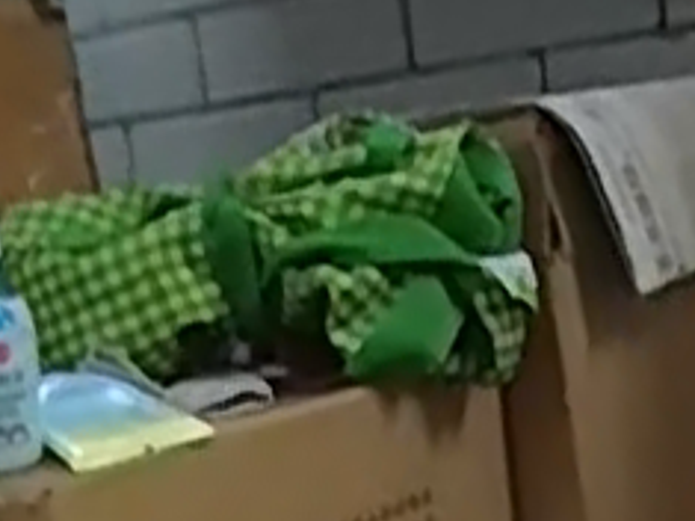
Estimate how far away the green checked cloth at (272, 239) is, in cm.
78.7
